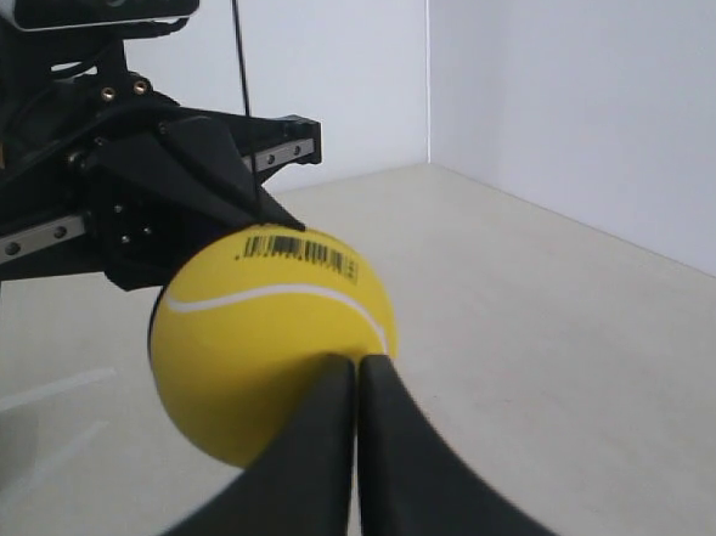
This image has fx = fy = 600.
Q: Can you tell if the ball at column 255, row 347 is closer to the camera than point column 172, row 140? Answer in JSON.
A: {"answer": true}
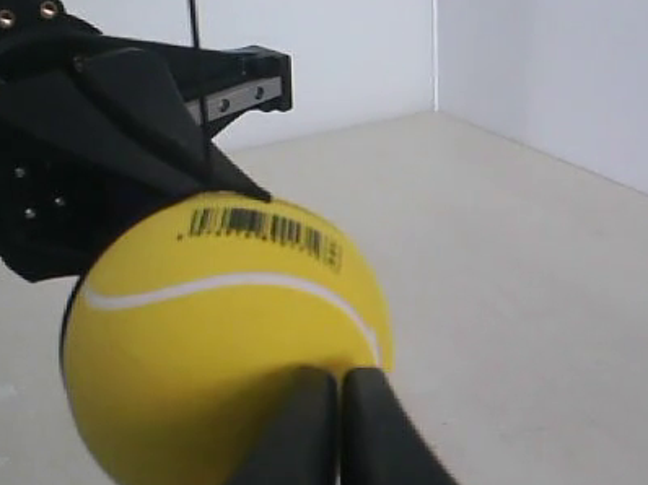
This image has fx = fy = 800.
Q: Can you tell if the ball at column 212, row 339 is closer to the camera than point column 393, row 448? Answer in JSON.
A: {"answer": false}
